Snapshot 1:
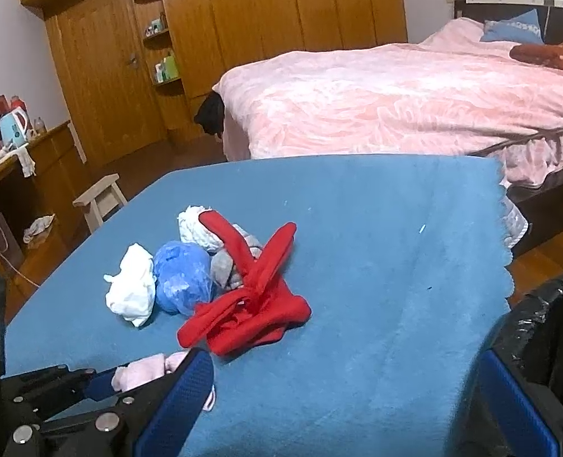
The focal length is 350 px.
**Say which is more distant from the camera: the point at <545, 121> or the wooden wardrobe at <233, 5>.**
the wooden wardrobe at <233, 5>

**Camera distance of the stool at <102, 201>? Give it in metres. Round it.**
1.8 m

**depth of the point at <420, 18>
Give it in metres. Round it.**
2.7 m

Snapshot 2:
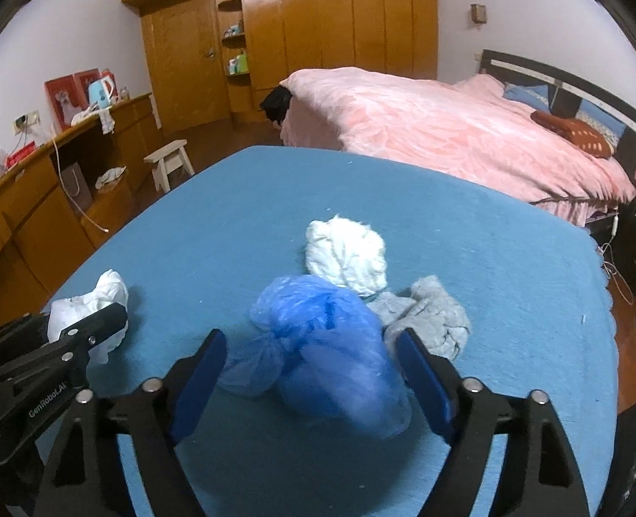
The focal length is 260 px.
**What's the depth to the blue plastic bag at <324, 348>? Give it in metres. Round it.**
0.1 m

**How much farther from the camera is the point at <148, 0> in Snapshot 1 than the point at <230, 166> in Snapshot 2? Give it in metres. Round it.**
2.2 m

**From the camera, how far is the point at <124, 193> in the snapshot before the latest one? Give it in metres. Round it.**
2.4 m

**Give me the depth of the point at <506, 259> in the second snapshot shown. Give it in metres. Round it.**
0.2 m

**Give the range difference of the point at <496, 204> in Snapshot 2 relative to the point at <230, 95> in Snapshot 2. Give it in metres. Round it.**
-2.2 m

